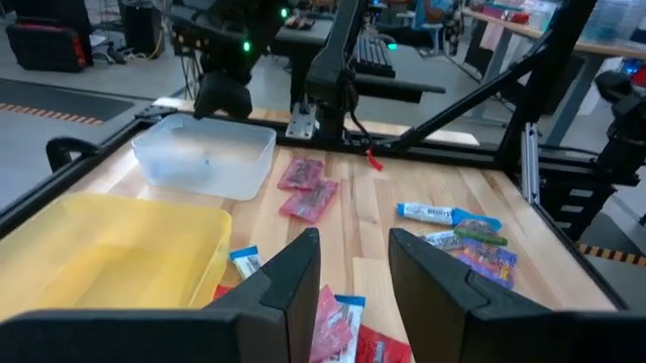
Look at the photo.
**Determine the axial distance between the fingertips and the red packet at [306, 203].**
The red packet at [306, 203]: 34.8 centimeters.

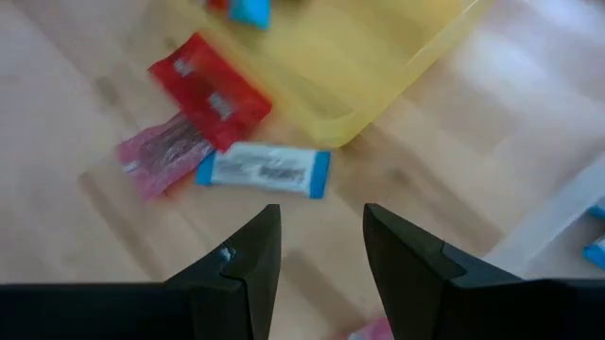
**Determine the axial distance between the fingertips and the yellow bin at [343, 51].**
The yellow bin at [343, 51]: 16.7 centimeters.

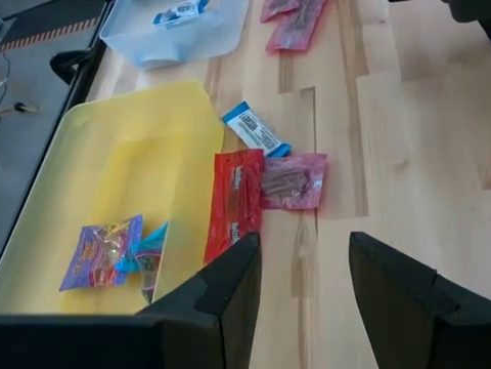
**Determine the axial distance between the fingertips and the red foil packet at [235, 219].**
The red foil packet at [235, 219]: 17.9 centimeters.

